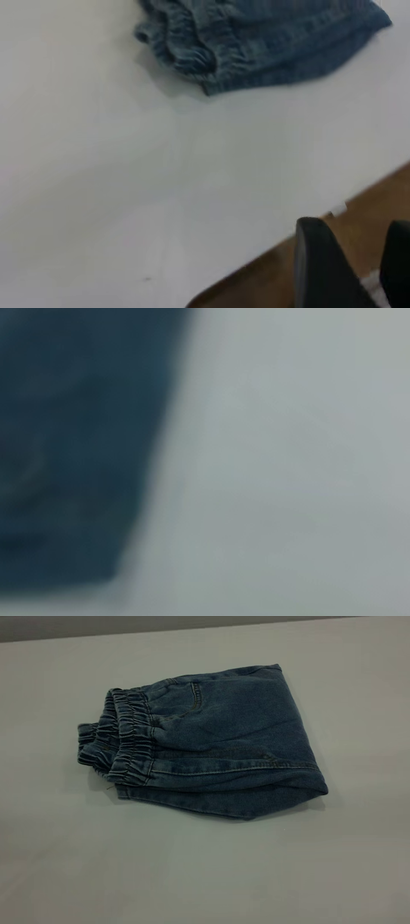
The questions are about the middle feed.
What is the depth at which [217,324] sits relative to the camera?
21.55 inches

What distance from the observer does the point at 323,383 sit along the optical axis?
52.0 cm

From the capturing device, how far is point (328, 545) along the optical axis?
0.47 metres

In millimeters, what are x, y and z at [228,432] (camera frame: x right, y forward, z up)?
(13, 504, 16)

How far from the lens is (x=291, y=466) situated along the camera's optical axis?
0.49 meters

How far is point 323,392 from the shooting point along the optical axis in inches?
20.31

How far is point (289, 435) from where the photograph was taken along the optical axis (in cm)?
50.3

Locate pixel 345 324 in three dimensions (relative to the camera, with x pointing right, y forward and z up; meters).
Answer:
(0.081, 0.541, 0.079)

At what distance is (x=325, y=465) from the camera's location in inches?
19.34

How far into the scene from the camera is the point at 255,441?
502mm

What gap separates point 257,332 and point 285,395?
49 mm

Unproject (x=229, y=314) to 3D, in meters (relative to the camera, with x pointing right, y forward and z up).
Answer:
(0.015, 0.551, 0.088)

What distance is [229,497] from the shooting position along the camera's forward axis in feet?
1.58
